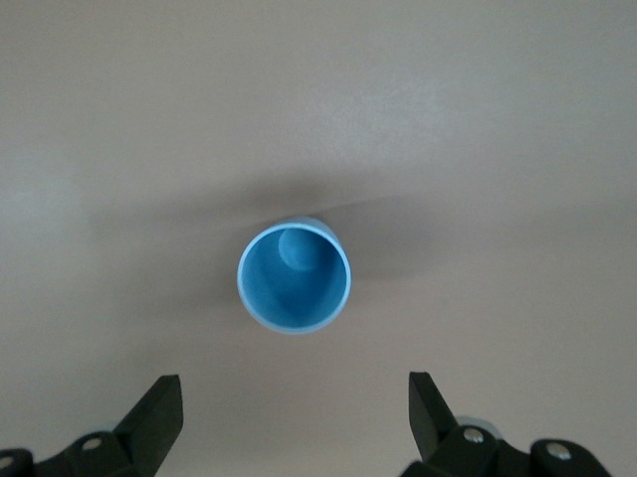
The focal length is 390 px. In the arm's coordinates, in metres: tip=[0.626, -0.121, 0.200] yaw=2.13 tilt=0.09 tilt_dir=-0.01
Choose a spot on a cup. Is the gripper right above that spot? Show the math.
Cup: at (294, 277)
Spot straight below the gripper: (317, 261)
Error right in the image ≈ -0.021 m
Error up in the image ≈ -0.011 m
Image right, in the arm's axes = (cos(yaw), sin(yaw)) = (cos(2.13), sin(2.13)) = (-0.531, 0.848)
Image up, in the arm's axes = (-sin(yaw), cos(yaw)) = (-0.848, -0.531)
Move = error right × image right + error up × image up = -0.021 × (-0.531, 0.848) + (-0.011) × (-0.848, -0.531) = (0.020, -0.012) m
New position = tip + move = (0.626, -0.121) + (0.020, -0.012) = (0.646, -0.133) m
Distance to move = √(0.020² + (-0.012)²) = 0.023 m
Lined up (within 0.02 m)? 0.023 ≥ 0.02, so no
